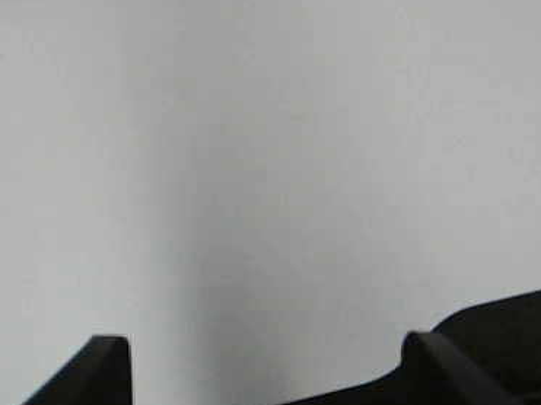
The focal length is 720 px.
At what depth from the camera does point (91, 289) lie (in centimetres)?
36.5

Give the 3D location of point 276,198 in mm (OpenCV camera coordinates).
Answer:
(3, -2, 378)

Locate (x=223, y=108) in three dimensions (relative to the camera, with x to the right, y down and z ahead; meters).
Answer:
(-0.025, -0.050, 0.383)

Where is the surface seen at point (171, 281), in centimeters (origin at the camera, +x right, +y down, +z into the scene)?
(-5.1, 4.1, 36.8)

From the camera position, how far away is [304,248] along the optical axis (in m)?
0.38

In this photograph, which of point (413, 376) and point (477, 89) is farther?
point (477, 89)

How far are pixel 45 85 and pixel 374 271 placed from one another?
19.8 centimetres

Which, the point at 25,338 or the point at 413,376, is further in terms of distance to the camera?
the point at 25,338

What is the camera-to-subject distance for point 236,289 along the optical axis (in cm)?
37.0

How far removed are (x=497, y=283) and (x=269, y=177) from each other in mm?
133

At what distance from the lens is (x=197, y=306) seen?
36.7cm

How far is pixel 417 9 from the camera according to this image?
39.7 centimetres

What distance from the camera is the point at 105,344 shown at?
0.11 m

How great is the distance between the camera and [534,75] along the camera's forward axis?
0.40 m

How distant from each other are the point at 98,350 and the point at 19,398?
27.7 centimetres

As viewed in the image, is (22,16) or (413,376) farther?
(22,16)

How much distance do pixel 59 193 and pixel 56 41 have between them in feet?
0.27

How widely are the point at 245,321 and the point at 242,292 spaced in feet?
0.05

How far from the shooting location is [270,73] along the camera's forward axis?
38.7 cm

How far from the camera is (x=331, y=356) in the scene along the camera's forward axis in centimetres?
36.9

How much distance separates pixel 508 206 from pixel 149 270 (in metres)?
0.19
